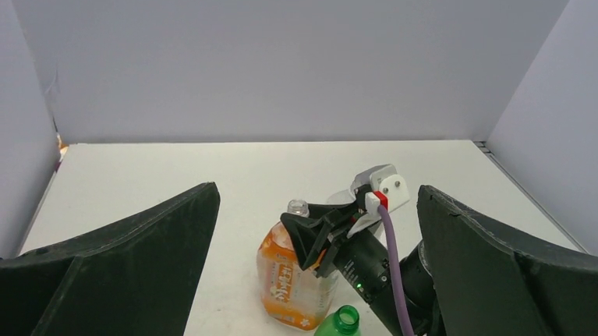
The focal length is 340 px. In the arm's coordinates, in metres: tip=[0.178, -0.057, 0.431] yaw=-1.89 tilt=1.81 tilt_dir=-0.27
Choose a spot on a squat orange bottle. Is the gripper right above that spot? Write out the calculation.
Squat orange bottle: pixel (297, 293)
Where the gripper would land: below the picture
Offset right in the picture ≈ 0.030 m
Offset up in the picture ≈ 0.145 m
Picture right, in the arm's axes = (cos(yaw), sin(yaw)) = (cos(-1.89), sin(-1.89)) = (-0.314, -0.949)
Picture up, in the arm's axes = (-sin(yaw), cos(yaw)) = (0.949, -0.314)
Move = offset right × picture right + offset up × picture up = 0.030 × (-0.314, -0.949) + 0.145 × (0.949, -0.314) = (0.128, -0.074) m
Target = tip + move = (0.178, -0.057) + (0.128, -0.074) = (0.306, -0.131) m
Length of the move = √(0.128² + (-0.074)²) = 0.148 m
Lined up (within 0.02 m)? 0.148 ≥ 0.02, so no
